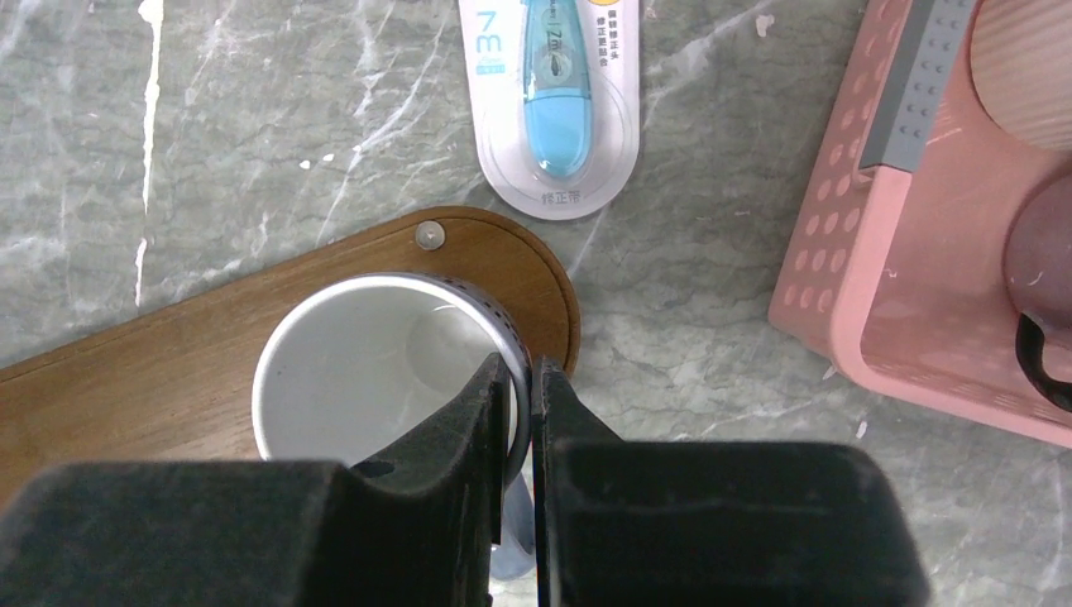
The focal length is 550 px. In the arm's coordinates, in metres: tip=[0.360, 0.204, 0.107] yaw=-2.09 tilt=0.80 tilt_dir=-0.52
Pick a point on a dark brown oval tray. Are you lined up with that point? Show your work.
Dark brown oval tray: at (140, 380)
Going straight down, the gripper lands at: (532, 334)
Gap right in the picture ≈ -0.160 m
Gap up in the picture ≈ -0.019 m
Picture right, in the arm's axes = (cos(yaw), sin(yaw)) = (cos(-2.09), sin(-2.09)) = (-0.496, -0.868)
Picture up, in the arm's axes = (-sin(yaw), cos(yaw)) = (0.868, -0.496)
Move = gap right × picture right + gap up × picture up = -0.160 × (-0.496, -0.868) + (-0.019) × (0.868, -0.496) = (0.063, 0.148) m
New position = tip + move = (0.360, 0.204) + (0.063, 0.148) = (0.423, 0.352) m
Length of the move = √(0.063² + 0.148²) = 0.161 m
Lined up (within 0.02 m)? 0.161 ≥ 0.02, so no
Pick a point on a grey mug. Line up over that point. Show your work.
Grey mug: at (362, 380)
Going straight down, the gripper lands at: (532, 334)
Gap right in the picture ≈ -0.051 m
Gap up in the picture ≈ -0.007 m
Picture right, in the arm's axes = (cos(yaw), sin(yaw)) = (cos(-2.09), sin(-2.09)) = (-0.496, -0.868)
Picture up, in the arm's axes = (-sin(yaw), cos(yaw)) = (0.868, -0.496)
Move = gap right × picture right + gap up × picture up = -0.051 × (-0.496, -0.868) + (-0.007) × (0.868, -0.496) = (0.019, 0.048) m
New position = tip + move = (0.360, 0.204) + (0.019, 0.048) = (0.379, 0.252) m
Length of the move = √(0.019² + 0.048²) = 0.052 m
Lined up already (within 0.02 m)? 0.052 ≥ 0.02, so no
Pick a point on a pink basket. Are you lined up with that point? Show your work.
Pink basket: at (871, 266)
Going straight down, the gripper lands at: (532, 334)
Gap right in the picture ≈ 0.102 m
Gap up in the picture ≈ 0.029 m
Picture right, in the arm's axes = (cos(yaw), sin(yaw)) = (cos(-2.09), sin(-2.09)) = (-0.496, -0.868)
Picture up, in the arm's axes = (-sin(yaw), cos(yaw)) = (0.868, -0.496)
Move = gap right × picture right + gap up × picture up = 0.102 × (-0.496, -0.868) + 0.029 × (0.868, -0.496) = (-0.025, -0.103) m
New position = tip + move = (0.360, 0.204) + (-0.025, -0.103) = (0.335, 0.101) m
Length of the move = √((-0.025)² + (-0.103)²) = 0.106 m
Lined up (within 0.02 m)? 0.106 ≥ 0.02, so no
